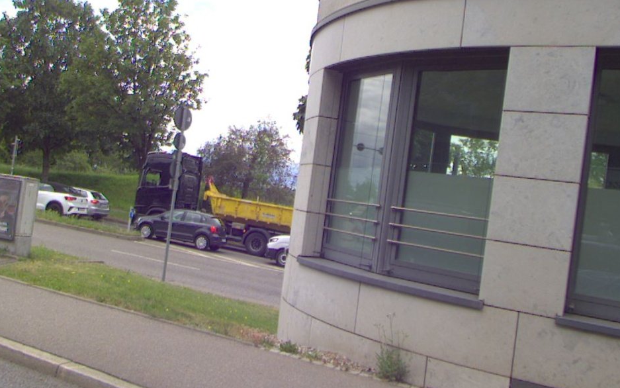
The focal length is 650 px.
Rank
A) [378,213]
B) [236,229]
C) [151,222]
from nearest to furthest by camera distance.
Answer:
[378,213] → [151,222] → [236,229]

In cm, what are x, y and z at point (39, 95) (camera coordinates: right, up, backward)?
(-1642, 579, -3805)

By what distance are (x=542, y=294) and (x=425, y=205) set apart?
1.27 metres

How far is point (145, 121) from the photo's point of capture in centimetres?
3222

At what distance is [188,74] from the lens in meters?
31.9

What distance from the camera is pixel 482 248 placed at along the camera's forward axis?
18.5ft

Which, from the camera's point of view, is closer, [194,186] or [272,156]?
[194,186]

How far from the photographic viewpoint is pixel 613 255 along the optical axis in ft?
17.3

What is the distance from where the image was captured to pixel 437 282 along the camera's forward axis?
5851 millimetres

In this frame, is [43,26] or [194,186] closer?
[194,186]

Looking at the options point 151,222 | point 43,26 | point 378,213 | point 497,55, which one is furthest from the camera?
point 43,26

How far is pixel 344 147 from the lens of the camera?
7.14 m

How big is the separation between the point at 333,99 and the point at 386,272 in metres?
1.99

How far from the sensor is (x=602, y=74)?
532cm

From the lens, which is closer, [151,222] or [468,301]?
[468,301]

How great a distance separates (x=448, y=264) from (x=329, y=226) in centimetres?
159

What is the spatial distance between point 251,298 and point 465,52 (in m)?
12.3

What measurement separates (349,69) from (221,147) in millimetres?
33476

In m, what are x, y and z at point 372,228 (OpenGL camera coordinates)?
(0.59, -0.32, -6.45)

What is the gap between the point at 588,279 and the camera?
529 centimetres

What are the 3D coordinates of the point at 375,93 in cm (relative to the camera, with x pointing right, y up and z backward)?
(91, 137, -943)

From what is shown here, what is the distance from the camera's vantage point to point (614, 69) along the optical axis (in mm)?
5265

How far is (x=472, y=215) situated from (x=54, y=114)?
37.3 m
